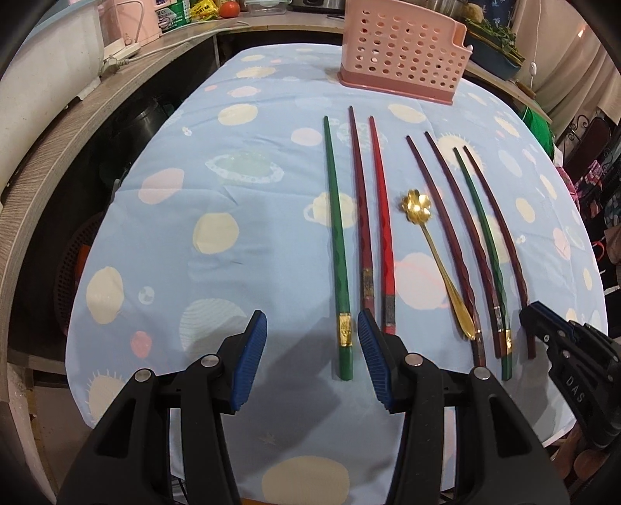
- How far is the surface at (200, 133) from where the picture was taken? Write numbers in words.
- twenty-one centimetres
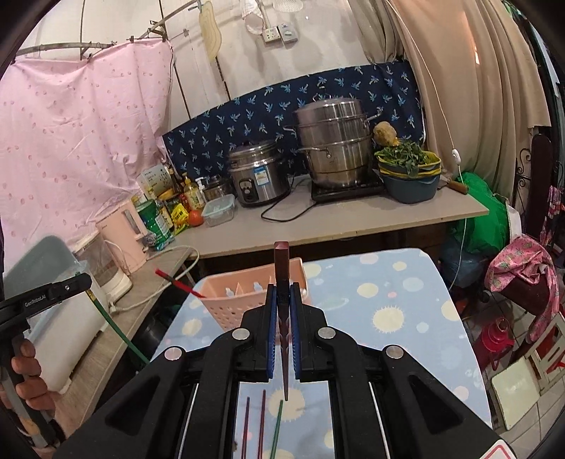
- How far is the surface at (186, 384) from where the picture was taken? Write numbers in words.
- six centimetres
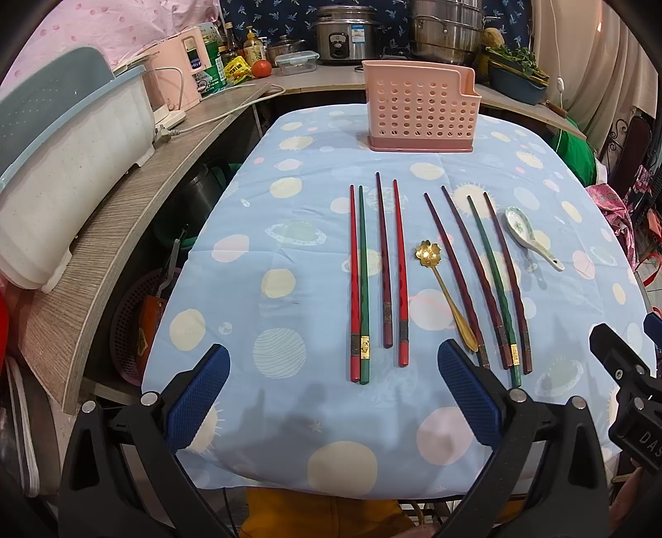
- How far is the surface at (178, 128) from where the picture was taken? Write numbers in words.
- forty-two centimetres
